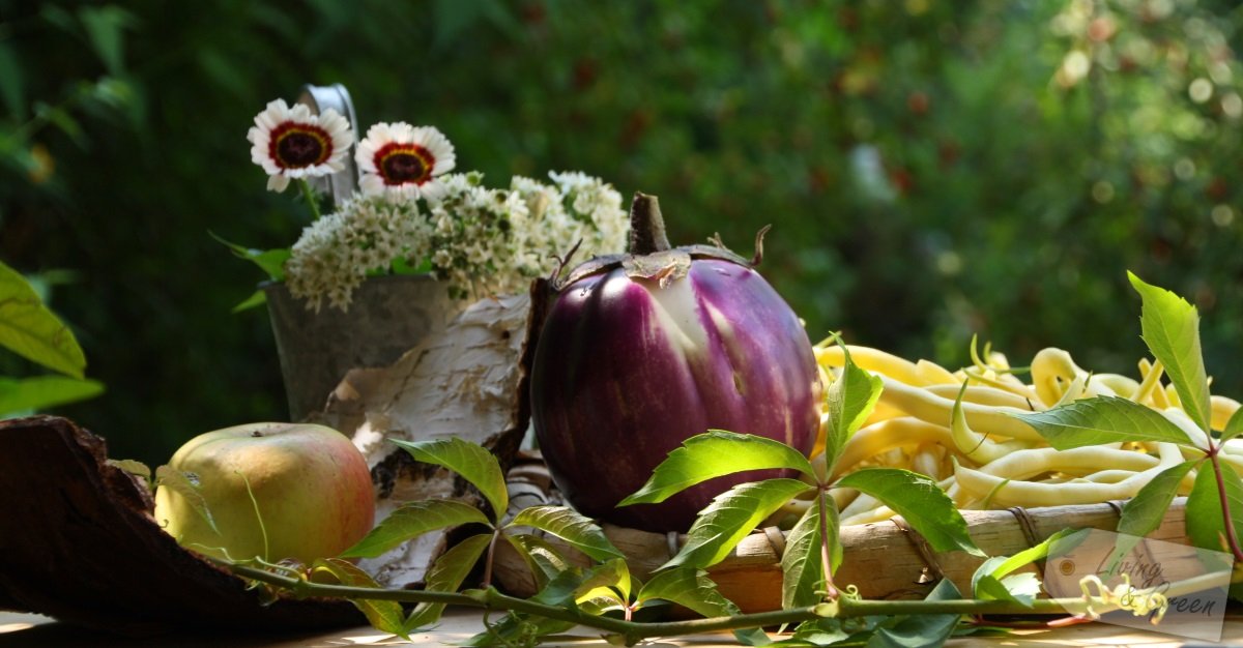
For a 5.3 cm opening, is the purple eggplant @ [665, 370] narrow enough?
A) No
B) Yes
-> A
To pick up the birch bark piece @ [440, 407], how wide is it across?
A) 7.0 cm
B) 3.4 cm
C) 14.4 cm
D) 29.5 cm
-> A
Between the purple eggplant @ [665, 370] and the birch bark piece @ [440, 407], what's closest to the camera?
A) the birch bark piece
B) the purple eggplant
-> B
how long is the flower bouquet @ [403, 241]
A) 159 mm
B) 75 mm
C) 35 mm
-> A
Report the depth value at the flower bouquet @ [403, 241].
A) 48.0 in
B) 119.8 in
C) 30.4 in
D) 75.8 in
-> C
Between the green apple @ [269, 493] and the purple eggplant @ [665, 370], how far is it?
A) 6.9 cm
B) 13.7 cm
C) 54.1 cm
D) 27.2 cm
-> B
